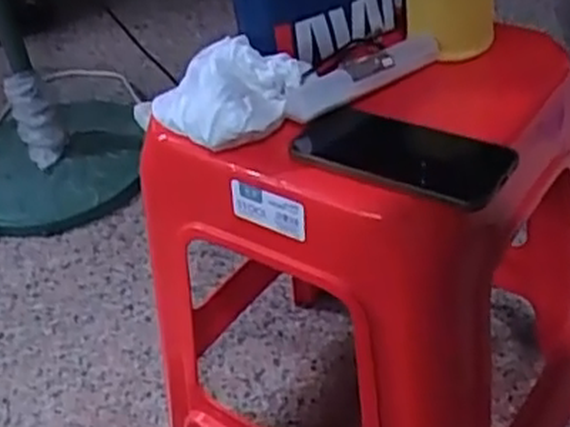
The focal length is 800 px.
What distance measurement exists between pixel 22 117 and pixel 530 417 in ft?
3.279

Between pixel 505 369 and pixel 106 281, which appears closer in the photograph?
pixel 505 369

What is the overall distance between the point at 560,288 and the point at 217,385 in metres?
0.460

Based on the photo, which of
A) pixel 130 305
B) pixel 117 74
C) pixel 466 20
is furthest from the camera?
pixel 117 74

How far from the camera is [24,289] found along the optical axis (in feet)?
4.128

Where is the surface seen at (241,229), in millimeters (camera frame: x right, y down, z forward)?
(-36, 13, 657)

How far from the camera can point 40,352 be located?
3.762 ft

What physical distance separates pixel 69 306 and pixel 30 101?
38.4 centimetres

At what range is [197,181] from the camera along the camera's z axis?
66.4 centimetres

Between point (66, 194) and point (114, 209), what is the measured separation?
85mm

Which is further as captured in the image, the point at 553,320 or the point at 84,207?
the point at 84,207

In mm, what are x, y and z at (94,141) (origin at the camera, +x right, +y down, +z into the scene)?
(-356, -135, 1488)

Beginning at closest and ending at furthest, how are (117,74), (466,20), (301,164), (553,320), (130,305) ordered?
(301,164) < (466,20) < (553,320) < (130,305) < (117,74)

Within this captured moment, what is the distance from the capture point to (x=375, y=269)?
0.592m

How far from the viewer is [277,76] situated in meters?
0.641

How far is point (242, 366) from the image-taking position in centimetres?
109.9

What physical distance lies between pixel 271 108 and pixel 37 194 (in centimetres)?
82.6

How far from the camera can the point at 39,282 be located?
4.151 feet

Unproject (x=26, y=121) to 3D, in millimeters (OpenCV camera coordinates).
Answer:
(-456, -162, 1397)

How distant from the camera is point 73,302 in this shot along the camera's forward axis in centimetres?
121.9

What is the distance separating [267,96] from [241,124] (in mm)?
52

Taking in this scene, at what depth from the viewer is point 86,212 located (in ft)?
4.439
